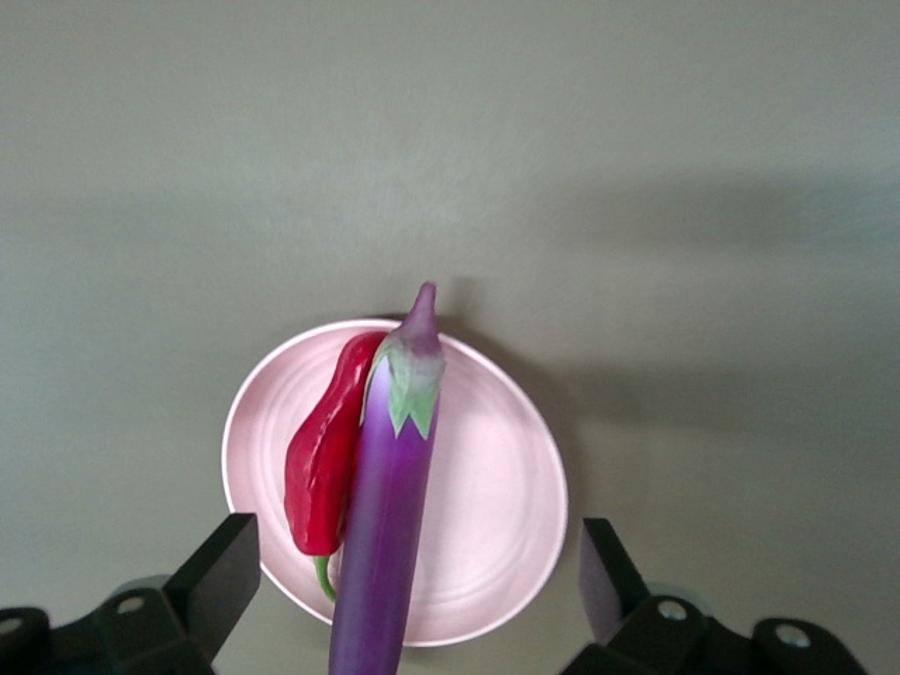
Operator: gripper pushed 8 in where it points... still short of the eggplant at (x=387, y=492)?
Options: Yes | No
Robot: No
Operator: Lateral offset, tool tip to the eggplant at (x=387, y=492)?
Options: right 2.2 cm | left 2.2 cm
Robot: left 2.2 cm
